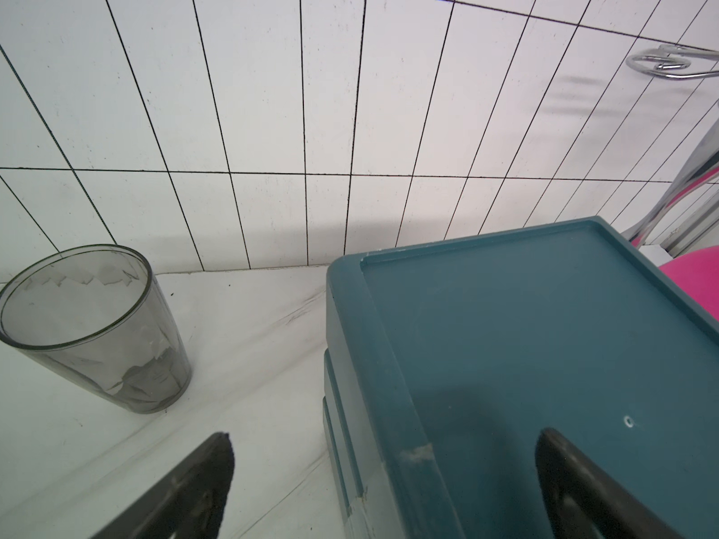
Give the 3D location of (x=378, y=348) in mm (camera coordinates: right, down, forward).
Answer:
(8, 28, 114)

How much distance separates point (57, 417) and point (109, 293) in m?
0.125

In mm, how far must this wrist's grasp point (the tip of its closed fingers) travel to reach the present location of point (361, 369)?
24

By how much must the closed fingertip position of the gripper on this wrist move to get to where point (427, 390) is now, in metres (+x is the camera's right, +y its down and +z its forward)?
(0.019, -0.009, 0.014)

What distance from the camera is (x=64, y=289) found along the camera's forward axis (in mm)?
237

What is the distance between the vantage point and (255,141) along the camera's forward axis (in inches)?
12.23

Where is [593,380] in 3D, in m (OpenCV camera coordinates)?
(0.096, 0.043, 0.119)

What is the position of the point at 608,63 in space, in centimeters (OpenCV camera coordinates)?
(27.2, -21.1, 31.5)

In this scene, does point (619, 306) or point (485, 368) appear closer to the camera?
point (485, 368)

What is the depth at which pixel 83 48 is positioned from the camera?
0.243 meters

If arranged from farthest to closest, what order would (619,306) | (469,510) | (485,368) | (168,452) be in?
(168,452), (619,306), (485,368), (469,510)

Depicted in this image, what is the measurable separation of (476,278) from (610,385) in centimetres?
6.7

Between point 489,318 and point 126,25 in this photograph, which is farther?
point 126,25

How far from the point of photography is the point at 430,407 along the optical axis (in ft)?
0.345

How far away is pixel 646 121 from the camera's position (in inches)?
14.79

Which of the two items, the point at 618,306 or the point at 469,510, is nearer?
the point at 469,510

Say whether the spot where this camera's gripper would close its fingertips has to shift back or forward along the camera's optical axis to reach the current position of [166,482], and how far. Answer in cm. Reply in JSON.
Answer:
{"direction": "back", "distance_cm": 2.1}

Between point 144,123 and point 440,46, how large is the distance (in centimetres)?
27.8

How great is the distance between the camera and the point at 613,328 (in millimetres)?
137

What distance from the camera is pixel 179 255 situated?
1.269ft

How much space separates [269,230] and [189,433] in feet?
0.711

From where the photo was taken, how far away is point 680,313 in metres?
0.147

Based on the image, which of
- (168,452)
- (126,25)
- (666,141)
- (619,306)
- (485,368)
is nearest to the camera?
(485,368)

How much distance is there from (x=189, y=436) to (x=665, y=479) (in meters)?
0.328

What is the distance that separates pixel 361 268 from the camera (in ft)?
0.459

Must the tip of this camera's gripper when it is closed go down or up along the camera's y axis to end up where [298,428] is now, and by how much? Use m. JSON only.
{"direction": "down", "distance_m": 0.094}

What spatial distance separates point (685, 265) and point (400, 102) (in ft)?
1.028
